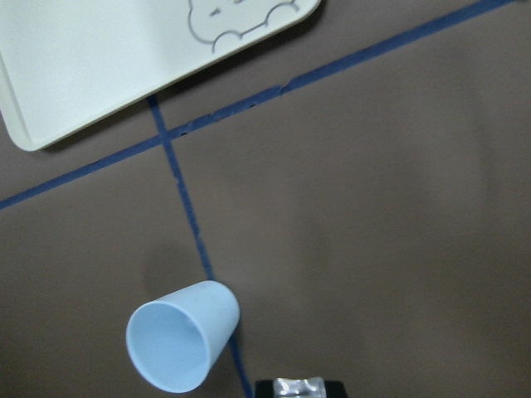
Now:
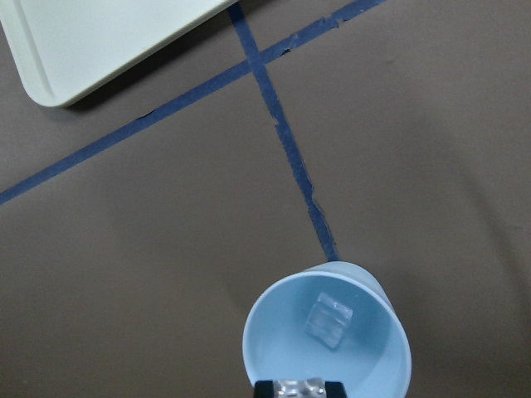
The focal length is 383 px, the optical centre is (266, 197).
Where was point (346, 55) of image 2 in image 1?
[222, 143]
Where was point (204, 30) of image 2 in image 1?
[131, 108]
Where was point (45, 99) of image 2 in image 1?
[23, 143]
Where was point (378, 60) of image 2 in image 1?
[242, 150]
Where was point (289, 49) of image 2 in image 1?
[186, 132]
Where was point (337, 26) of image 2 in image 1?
[216, 121]
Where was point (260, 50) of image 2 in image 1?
[167, 129]
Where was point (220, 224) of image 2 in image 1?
[141, 245]
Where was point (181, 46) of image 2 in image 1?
[116, 117]
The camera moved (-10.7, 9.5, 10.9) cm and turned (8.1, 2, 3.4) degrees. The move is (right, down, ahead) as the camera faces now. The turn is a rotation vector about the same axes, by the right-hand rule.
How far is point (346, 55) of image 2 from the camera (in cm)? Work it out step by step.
In image 1: (222, 143)
Lens distortion: small
With the camera's turn undone = (222, 143) rotated by (-8.1, -2, -3.4) degrees = (207, 200)
Disparity in y = 200 − 55 = 145 px
Pixels from centre = 200 − 197 = 3 px
Depth = (focal length × move down − pixels from centre × move ahead) ÷ disparity = (383 × 9.5 − 3 × 10.9) ÷ 145 = (3638.5 − 32.7) ÷ 145 = 3605.8 ÷ 145 = 24.9 cm
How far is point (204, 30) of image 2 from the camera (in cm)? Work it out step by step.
In image 1: (131, 108)
Lens distortion: small
With the camera's turn undone = (131, 108) rotated by (-8.1, -2, -3.4) degrees = (115, 171)
Disparity in y = 171 − 30 = 141 px
Pixels from centre = 171 − 197 = -26 px
Depth = (focal length × move down − pixels from centre × move ahead) ÷ disparity = (383 × 9.5 − (-26) × 10.9) ÷ 141 = (3638.5 − (-283.4)) ÷ 141 = 3921.9 ÷ 141 = 27.8 cm
